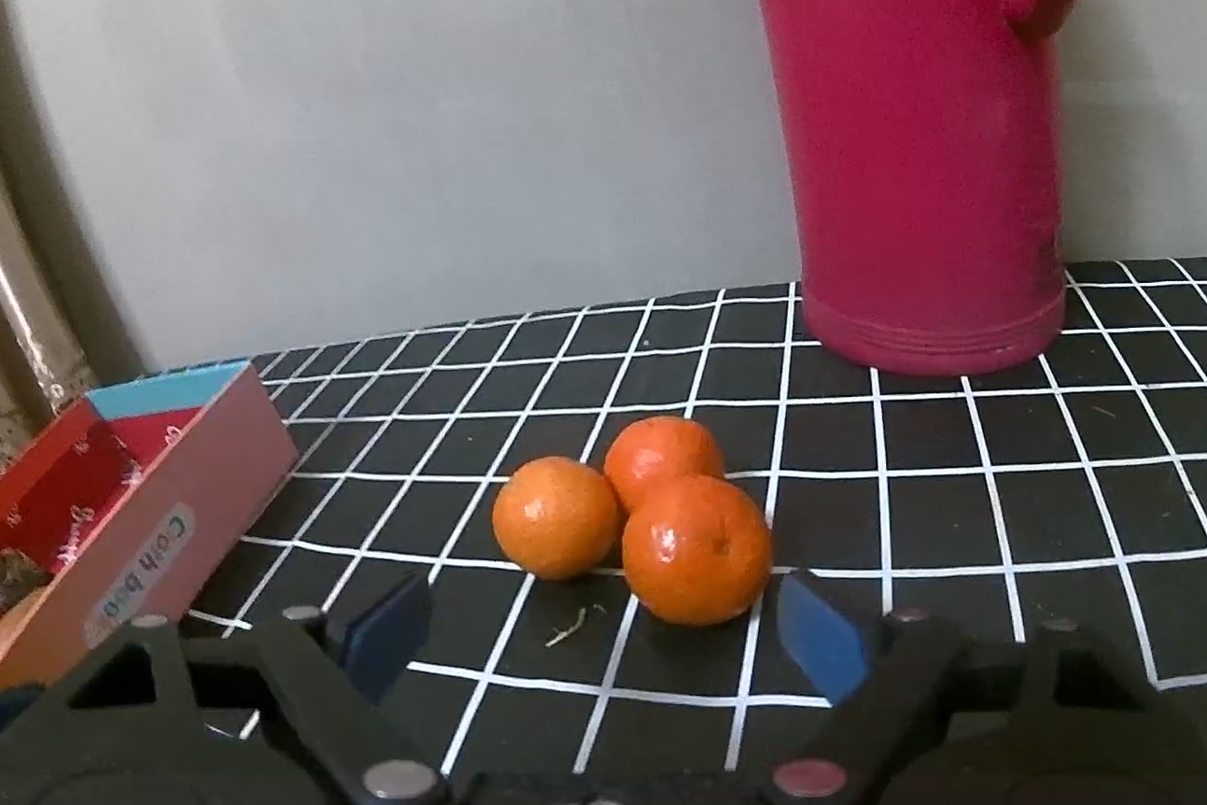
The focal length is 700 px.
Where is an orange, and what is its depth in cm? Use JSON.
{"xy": [697, 546], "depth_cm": 18.1}
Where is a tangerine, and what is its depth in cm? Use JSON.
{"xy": [656, 449], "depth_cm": 21.9}
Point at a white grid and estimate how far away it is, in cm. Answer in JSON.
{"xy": [1107, 289], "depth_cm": 28.5}
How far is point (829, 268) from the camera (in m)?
0.28
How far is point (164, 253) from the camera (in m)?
0.52
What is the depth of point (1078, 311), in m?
0.28
